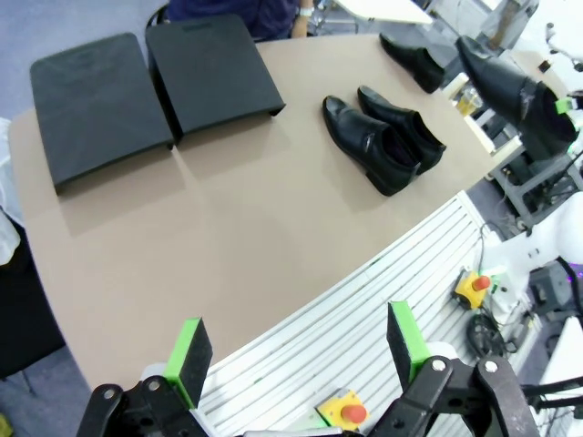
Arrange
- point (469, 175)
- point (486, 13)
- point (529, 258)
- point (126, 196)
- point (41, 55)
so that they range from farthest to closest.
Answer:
point (486, 13) > point (41, 55) > point (469, 175) > point (529, 258) > point (126, 196)

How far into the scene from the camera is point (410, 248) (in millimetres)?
837

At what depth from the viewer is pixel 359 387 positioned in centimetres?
64.7

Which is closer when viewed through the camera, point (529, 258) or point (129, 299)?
point (129, 299)

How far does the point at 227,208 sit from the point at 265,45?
1.598 feet

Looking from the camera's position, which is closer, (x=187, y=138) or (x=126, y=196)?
(x=126, y=196)

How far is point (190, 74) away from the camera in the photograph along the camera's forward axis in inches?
21.21

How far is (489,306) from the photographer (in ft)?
2.730

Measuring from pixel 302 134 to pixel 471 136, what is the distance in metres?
0.624

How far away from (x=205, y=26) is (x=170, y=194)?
0.351 m

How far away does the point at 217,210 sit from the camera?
552 mm

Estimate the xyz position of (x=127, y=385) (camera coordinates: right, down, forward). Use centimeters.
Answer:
(-24.2, 23.1, 39.2)

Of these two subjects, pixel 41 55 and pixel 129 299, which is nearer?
pixel 129 299

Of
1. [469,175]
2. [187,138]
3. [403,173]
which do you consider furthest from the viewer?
[469,175]

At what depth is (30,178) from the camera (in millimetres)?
444

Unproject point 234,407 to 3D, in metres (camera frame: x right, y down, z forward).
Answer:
(-0.115, 0.344, 0.551)

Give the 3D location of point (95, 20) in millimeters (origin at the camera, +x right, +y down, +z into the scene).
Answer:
(-1398, -1424, 1681)

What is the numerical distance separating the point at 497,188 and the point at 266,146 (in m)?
2.496

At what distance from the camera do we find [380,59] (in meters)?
0.932

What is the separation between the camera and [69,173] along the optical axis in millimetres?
416

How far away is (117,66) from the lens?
0.473 m

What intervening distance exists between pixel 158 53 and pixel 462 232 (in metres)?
0.941

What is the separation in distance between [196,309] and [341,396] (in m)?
0.335
